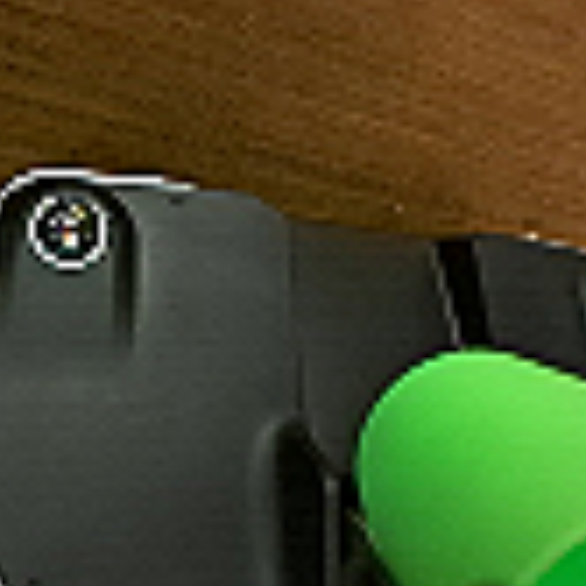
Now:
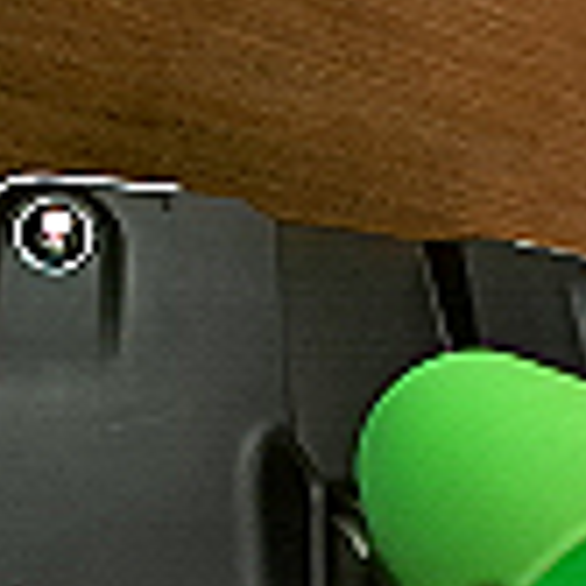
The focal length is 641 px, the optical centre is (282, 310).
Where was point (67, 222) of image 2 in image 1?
[80, 215]
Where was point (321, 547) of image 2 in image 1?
[335, 540]
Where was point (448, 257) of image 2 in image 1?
[461, 256]
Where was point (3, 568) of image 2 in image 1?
[21, 561]
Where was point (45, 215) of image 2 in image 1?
[59, 208]
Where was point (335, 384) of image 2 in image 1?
[347, 380]
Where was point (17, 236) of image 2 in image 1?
[31, 231]
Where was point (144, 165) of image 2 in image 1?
[157, 164]
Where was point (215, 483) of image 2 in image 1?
[229, 477]
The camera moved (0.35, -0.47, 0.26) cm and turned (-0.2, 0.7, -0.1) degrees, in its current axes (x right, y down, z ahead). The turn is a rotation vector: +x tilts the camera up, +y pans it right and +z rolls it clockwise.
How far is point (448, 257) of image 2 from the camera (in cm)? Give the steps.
In image 1: (461, 256)
Lens distortion: small
Corrected for the turn = (461, 256) rotated by (0.2, -0.7, 0.1) degrees = (453, 254)
Disparity in x = 453 − 448 = 5 px, too small to triangulate
Estimated depth ≈ 63.8 cm
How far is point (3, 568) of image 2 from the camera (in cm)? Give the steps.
In image 1: (21, 561)
Lens distortion: small
Corrected for the turn = (21, 561) rotated by (0.2, -0.7, 0.1) degrees = (12, 559)
Disparity in x = 12 − 3 = 9 px, too small to triangulate
Estimated depth ≈ 37.7 cm
